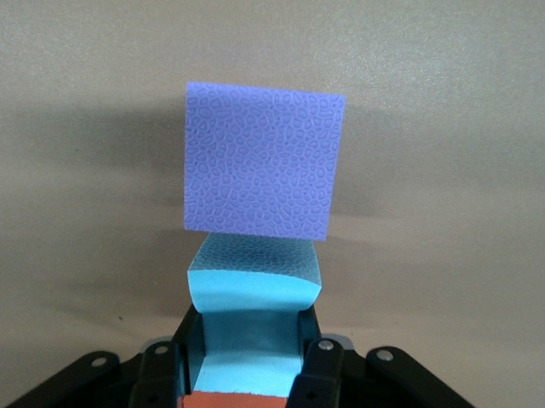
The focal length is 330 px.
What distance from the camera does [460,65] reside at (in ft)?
0.545

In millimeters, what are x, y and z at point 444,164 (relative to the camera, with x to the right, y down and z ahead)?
(94, -23, 181)

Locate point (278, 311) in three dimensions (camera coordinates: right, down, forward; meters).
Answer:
(0.001, 0.045, 0.138)

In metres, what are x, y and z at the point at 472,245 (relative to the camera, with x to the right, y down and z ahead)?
(0.118, 0.024, 0.195)

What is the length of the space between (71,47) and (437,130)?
0.194m

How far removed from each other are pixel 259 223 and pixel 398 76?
110 millimetres

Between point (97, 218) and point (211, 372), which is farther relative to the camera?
point (97, 218)

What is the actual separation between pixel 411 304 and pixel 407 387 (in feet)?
0.406

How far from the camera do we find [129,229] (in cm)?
19.5

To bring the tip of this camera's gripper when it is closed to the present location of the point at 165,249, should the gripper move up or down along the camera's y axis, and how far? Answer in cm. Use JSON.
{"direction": "up", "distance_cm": 3.3}

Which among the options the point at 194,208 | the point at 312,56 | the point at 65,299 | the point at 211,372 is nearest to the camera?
the point at 194,208

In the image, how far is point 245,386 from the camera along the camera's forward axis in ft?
0.483

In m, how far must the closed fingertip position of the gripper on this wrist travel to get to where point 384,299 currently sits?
0.091

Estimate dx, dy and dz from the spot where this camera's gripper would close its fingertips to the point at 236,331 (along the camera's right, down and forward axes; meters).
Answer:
(-0.006, -0.006, -0.022)

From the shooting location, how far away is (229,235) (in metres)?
0.149

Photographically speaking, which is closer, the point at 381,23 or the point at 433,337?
the point at 381,23

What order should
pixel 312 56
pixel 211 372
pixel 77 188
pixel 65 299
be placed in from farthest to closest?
pixel 65 299, pixel 77 188, pixel 312 56, pixel 211 372

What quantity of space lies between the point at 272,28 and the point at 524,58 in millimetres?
127

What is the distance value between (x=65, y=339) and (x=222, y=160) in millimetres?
189

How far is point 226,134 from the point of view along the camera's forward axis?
11.7cm

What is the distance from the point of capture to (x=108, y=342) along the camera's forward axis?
0.718 feet

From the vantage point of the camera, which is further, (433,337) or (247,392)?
(433,337)

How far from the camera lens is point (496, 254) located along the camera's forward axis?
0.197m

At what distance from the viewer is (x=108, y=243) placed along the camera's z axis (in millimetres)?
197

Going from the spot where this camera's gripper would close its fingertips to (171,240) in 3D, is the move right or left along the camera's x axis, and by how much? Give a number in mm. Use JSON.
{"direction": "left", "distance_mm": 51}

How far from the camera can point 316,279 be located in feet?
0.449

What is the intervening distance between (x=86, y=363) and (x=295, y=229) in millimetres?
84
